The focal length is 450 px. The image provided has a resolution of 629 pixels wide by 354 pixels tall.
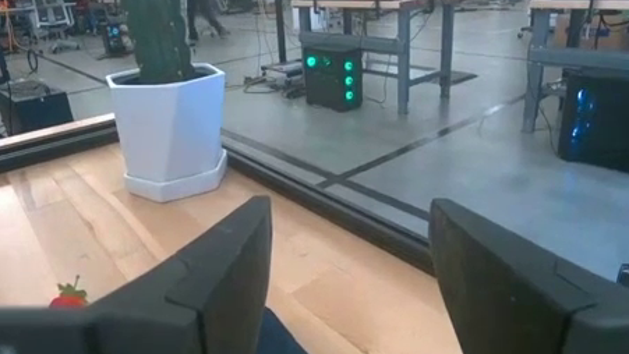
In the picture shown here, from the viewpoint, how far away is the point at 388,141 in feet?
8.525

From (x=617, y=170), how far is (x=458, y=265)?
2.486 meters

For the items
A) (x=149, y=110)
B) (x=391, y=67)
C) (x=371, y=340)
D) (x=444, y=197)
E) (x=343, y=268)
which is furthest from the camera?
(x=391, y=67)

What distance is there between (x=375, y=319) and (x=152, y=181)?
32.1cm

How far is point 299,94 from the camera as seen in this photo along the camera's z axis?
3.543m

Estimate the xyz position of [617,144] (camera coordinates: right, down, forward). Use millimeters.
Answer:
(1409, -153, 2119)

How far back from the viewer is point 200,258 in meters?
0.074

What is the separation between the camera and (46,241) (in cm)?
47.2

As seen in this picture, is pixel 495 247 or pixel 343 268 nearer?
pixel 495 247

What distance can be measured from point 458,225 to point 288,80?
3481 millimetres

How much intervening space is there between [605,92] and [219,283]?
247.4 centimetres

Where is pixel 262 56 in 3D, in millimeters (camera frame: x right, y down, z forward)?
(-465, -1084, 4038)

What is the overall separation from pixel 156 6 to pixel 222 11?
3869 mm

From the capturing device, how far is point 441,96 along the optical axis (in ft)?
10.909

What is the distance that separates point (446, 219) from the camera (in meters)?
0.097

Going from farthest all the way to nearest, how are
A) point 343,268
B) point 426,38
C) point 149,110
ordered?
point 426,38, point 149,110, point 343,268

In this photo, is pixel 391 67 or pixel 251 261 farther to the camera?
pixel 391 67

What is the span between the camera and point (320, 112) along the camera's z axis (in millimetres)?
3165

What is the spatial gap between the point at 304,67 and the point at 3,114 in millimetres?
1887

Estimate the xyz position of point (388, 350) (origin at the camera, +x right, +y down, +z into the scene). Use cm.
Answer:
(5.1, 12.1, 32.4)

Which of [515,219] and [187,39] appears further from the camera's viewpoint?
[515,219]

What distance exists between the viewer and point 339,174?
2.226m

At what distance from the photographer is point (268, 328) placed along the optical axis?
32.5cm
